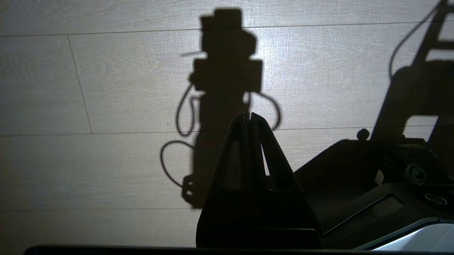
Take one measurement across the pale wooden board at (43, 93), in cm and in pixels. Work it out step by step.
True span: about 20.0 cm
Edge pixels: (42, 36), (45, 134)
Span in pixels = sqrt((45 - 42)^2 + (134 - 36)^2) = 98 px
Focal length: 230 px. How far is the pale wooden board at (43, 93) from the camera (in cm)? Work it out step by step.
Distance from the camera = focal length * true span / span in pixels = 230 * 20.0 / 98 = 46.9 cm
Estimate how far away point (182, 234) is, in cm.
58.2
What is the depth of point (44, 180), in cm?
53.7
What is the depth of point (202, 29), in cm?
41.6
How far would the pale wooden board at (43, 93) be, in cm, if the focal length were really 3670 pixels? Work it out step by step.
Distance from the camera = focal length * true span / span in pixels = 3670 * 20.0 / 98 = 749.0 cm
